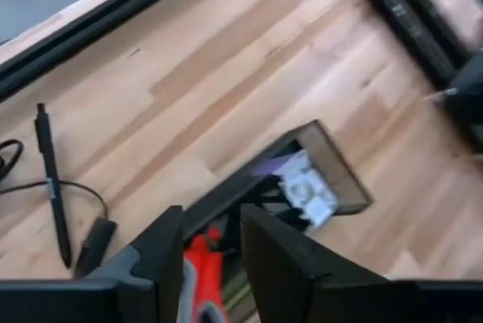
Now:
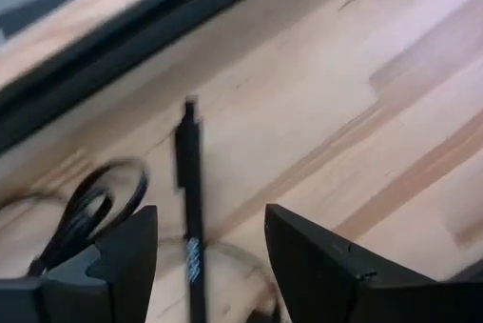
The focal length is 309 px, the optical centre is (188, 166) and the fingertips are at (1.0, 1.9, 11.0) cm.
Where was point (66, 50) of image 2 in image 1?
out of view
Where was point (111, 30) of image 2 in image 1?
out of view
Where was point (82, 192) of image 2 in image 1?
out of view
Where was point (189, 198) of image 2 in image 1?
[46, 158]
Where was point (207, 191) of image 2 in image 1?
[59, 155]
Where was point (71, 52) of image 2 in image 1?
out of view
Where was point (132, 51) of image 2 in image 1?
[13, 81]
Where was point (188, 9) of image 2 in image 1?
[43, 59]
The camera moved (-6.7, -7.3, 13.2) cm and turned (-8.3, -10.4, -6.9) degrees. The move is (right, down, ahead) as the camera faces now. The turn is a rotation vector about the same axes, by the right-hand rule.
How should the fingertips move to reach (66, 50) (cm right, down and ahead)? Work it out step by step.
Match in image 1: out of view, so can't triangulate
Depth by eye ≈ 13.0 cm
Right of the camera = (x − centre x) × depth ÷ focal length = (66 − 188) × 13.0 ÷ 309 = -5.1 cm
Down from the camera = (y − centre y) × depth ÷ focal length = (50 − 166) × 13.0 ÷ 309 = -4.9 cm
Offset = (right, down, depth) − fingertips = (-5.1, -4.9, 13.0) − (1.0, 1.9, 11.0) = (-6.1, -6.8, 2.0) cm
Between the fingers? no
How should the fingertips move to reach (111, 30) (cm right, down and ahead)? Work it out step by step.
Match in image 1: out of view, so can't triangulate
Depth by eye ≈ 13.0 cm
Right of the camera = (x − centre x) × depth ÷ focal length = (111 − 188) × 13.0 ÷ 309 = -3.2 cm
Down from the camera = (y − centre y) × depth ÷ focal length = (30 − 166) × 13.0 ÷ 309 = -5.7 cm
Offset = (right, down, depth) − fingertips = (-3.2, -5.7, 13.0) − (1.0, 1.9, 11.0) = (-4.2, -7.6, 2.0) cm
Between the fingers? no
